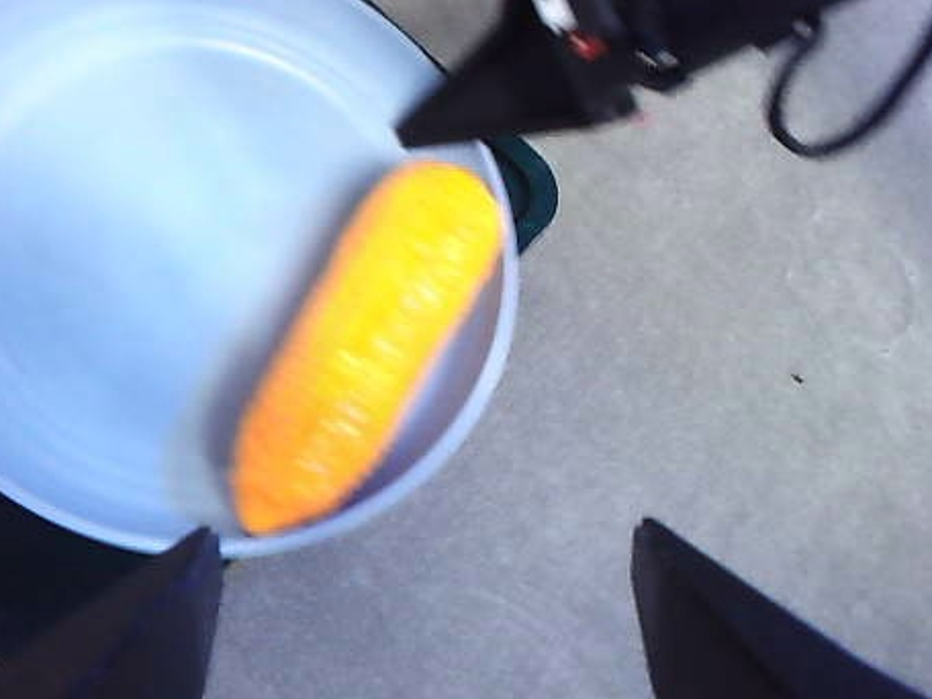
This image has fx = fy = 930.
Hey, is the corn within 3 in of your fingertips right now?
Nope.
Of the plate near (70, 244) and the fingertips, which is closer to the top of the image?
The plate near (70, 244).
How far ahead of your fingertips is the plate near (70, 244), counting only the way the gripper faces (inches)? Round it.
7 in.
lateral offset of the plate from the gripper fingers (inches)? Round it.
5 in left.
